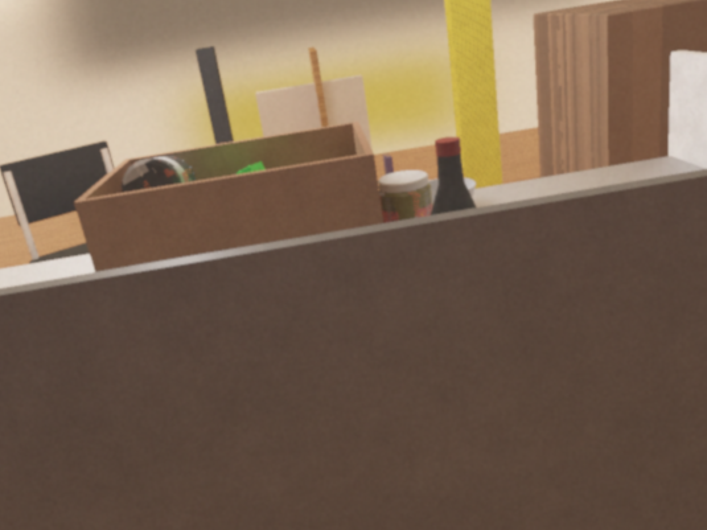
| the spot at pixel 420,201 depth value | 1050 millimeters |
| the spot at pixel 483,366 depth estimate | 679 millimeters |
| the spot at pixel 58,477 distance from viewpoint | 676 millimeters |
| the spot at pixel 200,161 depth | 1075 millimeters |
